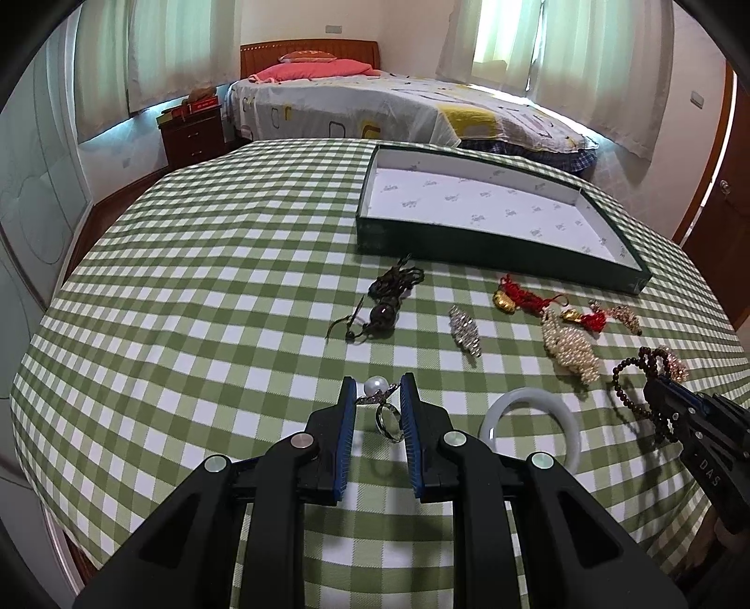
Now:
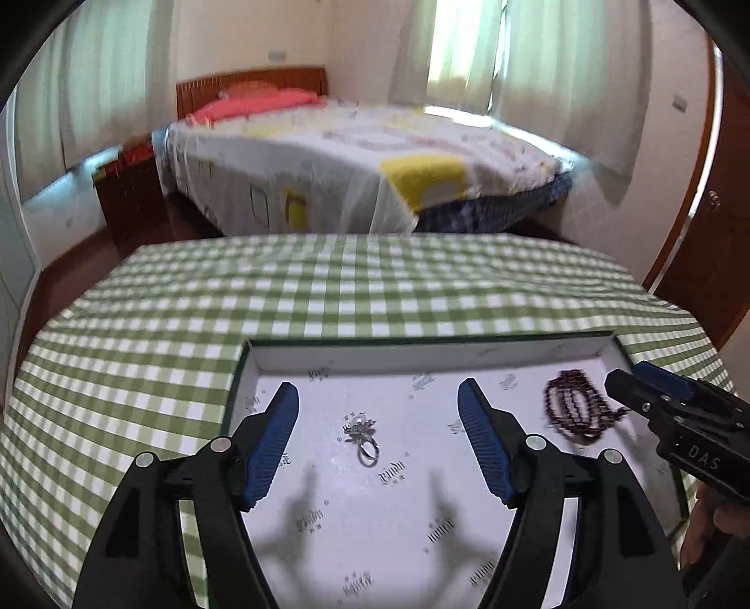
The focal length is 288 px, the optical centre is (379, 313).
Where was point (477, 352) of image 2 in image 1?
[493, 171]
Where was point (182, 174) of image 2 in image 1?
[247, 122]
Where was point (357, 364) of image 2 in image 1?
[431, 165]
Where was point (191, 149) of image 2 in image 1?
[263, 99]
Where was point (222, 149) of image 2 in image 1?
[300, 96]
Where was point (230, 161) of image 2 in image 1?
[310, 105]
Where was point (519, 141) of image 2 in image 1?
[549, 118]
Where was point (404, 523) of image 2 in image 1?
[458, 211]
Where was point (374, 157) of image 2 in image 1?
[433, 102]
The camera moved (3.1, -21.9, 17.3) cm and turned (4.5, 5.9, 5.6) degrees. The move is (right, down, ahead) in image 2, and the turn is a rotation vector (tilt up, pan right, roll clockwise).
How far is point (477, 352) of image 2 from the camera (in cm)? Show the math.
Same point in image 1: (493, 171)
Lens distortion: too large to triangulate
Estimated depth ≈ 21.3 cm
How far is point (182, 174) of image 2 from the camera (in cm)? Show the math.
Same point in image 1: (247, 122)
Lens distortion: too large to triangulate
Estimated depth ≈ 117.3 cm
